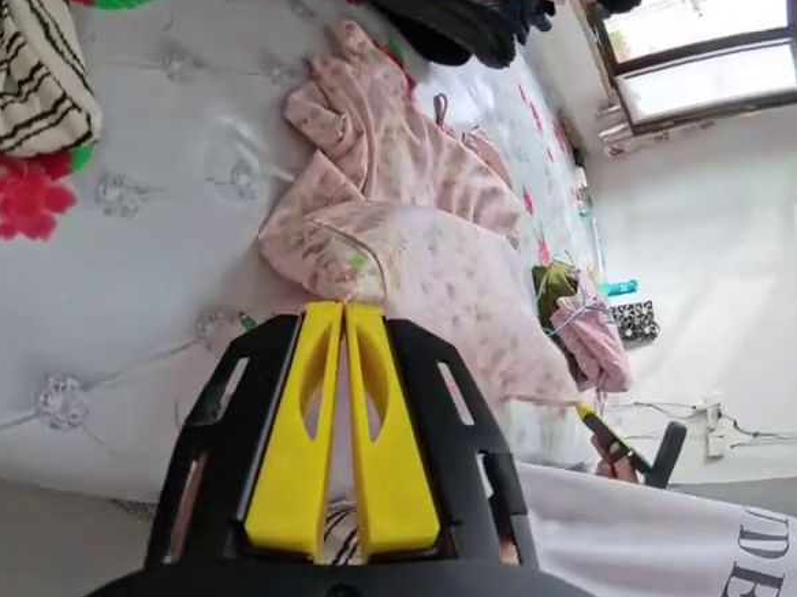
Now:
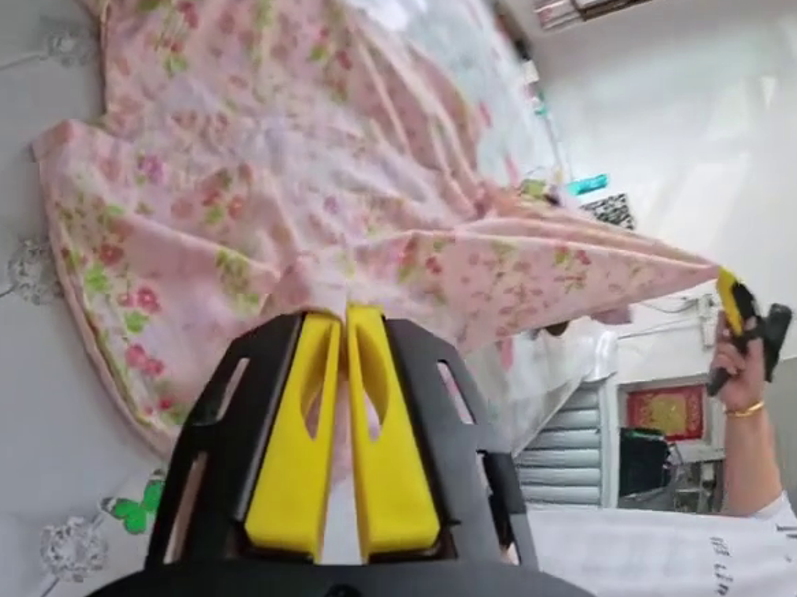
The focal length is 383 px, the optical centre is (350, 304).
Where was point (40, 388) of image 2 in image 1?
[228, 239]
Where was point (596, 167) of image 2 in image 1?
[629, 272]
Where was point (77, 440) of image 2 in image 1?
[238, 275]
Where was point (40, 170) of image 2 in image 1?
[255, 134]
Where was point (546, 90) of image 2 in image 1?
[594, 198]
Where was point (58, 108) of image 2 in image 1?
[267, 106]
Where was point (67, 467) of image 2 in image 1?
[227, 286]
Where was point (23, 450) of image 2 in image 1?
[208, 264]
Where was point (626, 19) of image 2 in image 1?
[676, 139]
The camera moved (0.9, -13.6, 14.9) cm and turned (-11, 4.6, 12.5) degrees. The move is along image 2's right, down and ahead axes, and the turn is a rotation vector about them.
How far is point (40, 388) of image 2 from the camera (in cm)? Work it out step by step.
In image 1: (228, 239)
Lens distortion: too large to triangulate
Estimated depth ~ 15.9 cm
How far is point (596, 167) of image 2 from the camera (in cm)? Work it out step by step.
In image 1: (629, 272)
Lens distortion: too large to triangulate
Estimated depth ~ 198.7 cm
